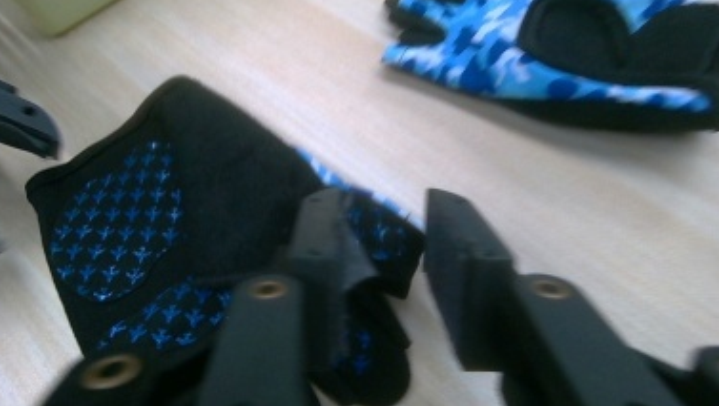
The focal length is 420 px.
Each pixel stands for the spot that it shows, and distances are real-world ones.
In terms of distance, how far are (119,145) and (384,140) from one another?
93mm

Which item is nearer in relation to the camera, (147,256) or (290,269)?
(290,269)

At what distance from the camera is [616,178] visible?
0.453 ft

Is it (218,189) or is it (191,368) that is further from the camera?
(218,189)

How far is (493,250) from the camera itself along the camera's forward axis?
73 mm

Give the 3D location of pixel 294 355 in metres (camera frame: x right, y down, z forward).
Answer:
(-0.009, 0.020, 0.054)

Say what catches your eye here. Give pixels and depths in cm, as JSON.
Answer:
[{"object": "blue camouflage glove", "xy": [571, 52], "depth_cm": 15.2}, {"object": "black glove", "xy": [180, 214], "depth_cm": 12.7}]

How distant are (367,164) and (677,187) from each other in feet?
0.33

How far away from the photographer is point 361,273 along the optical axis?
92mm

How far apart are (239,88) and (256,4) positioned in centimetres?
5.0

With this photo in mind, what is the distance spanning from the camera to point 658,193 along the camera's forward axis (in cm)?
13.5

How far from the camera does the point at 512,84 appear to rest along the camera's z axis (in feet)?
0.45

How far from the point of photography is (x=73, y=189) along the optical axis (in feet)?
0.44

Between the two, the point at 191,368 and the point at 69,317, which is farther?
the point at 69,317

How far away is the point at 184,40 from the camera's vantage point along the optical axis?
0.18 metres

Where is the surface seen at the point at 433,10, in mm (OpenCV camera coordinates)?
(29, -76, 163)

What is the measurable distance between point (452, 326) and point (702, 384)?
3.5 centimetres

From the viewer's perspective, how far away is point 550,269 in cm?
12.5
